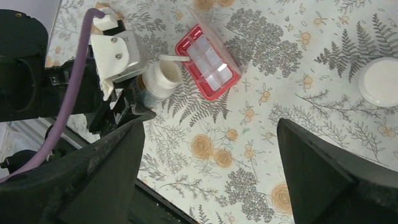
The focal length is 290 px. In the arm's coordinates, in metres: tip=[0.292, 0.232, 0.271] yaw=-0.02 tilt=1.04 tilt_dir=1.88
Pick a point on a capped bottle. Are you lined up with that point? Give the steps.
Capped bottle: pixel (386, 83)
Spot straight below the gripper: (309, 118)
Gap right in the picture ≈ 0.087 m
Gap up in the picture ≈ 0.034 m
Picture right, in the arm's axes = (cos(yaw), sin(yaw)) = (cos(-0.02), sin(-0.02)) = (1.000, -0.020)
Picture up, in the arm's axes = (-sin(yaw), cos(yaw)) = (0.020, 1.000)
Move = gap right × picture right + gap up × picture up = 0.087 × (1.000, -0.020) + 0.034 × (0.020, 1.000) = (0.088, 0.032) m
New position = tip + move = (0.292, 0.232) + (0.088, 0.032) = (0.380, 0.264) m
Length of the move = √(0.088² + 0.032²) = 0.094 m
Lined up (within 0.02 m)? 0.094 ≥ 0.02, so no
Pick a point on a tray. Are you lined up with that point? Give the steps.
Tray: pixel (208, 65)
Spot straight below the gripper: (309, 118)
Gap right in the picture ≈ -0.149 m
Gap up in the picture ≈ 0.084 m
Picture right, in the arm's axes = (cos(yaw), sin(yaw)) = (cos(-0.02), sin(-0.02)) = (1.000, -0.020)
Picture up, in the arm's axes = (-sin(yaw), cos(yaw)) = (0.020, 1.000)
Move = gap right × picture right + gap up × picture up = -0.149 × (1.000, -0.020) + 0.084 × (0.020, 1.000) = (-0.147, 0.087) m
New position = tip + move = (0.292, 0.232) + (-0.147, 0.087) = (0.145, 0.319) m
Length of the move = √((-0.147)² + 0.087²) = 0.171 m
Lined up (within 0.02 m)? 0.171 ≥ 0.02, so no
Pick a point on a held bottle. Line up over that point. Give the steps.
Held bottle: pixel (162, 78)
Spot straight below the gripper: (309, 118)
Gap right in the picture ≈ -0.160 m
Gap up in the picture ≈ 0.053 m
Picture right, in the arm's axes = (cos(yaw), sin(yaw)) = (cos(-0.02), sin(-0.02)) = (1.000, -0.020)
Picture up, in the arm's axes = (-sin(yaw), cos(yaw)) = (0.020, 1.000)
Move = gap right × picture right + gap up × picture up = -0.160 × (1.000, -0.020) + 0.053 × (0.020, 1.000) = (-0.159, 0.056) m
New position = tip + move = (0.292, 0.232) + (-0.159, 0.056) = (0.133, 0.288) m
Length of the move = √((-0.159)² + 0.056²) = 0.169 m
Lined up before the move (within 0.02 m)? 0.169 ≥ 0.02, so no
